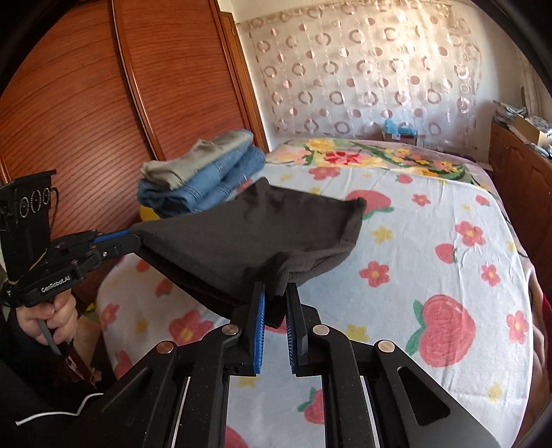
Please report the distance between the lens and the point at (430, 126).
129.2 centimetres
